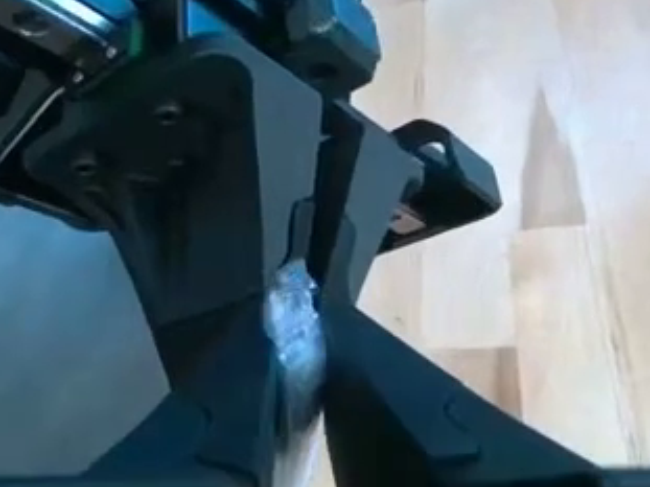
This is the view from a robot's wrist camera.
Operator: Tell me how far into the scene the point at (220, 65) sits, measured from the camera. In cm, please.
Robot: Roughly 11.2 cm.
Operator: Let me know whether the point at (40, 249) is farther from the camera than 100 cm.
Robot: Yes.
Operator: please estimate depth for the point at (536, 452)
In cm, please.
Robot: Roughly 6.4 cm.
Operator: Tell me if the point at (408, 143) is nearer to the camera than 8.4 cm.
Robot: No.
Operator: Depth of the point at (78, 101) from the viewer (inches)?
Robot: Roughly 5.0 in.
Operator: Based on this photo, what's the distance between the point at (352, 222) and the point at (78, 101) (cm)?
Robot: Roughly 5.9 cm.
